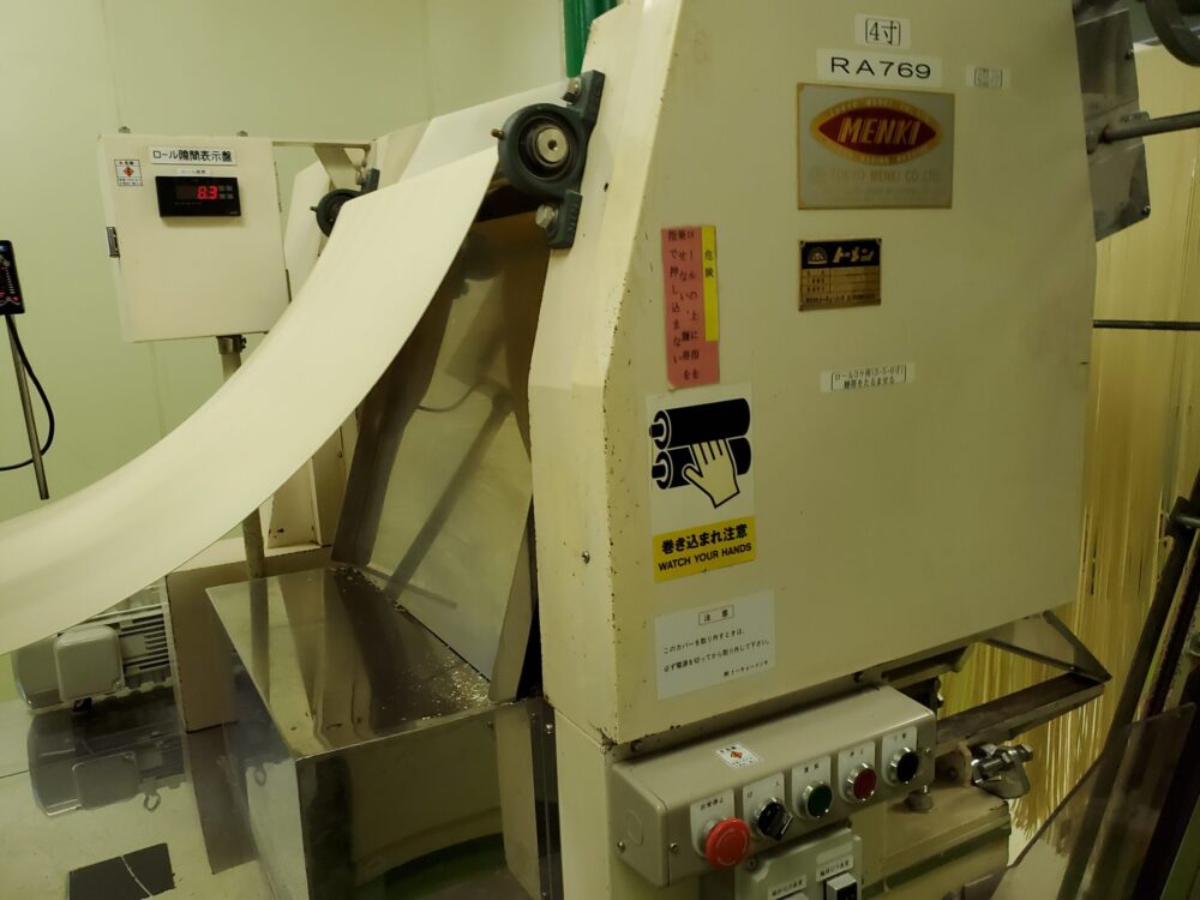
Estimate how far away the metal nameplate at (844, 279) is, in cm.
77.5
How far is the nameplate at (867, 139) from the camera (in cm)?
77.3
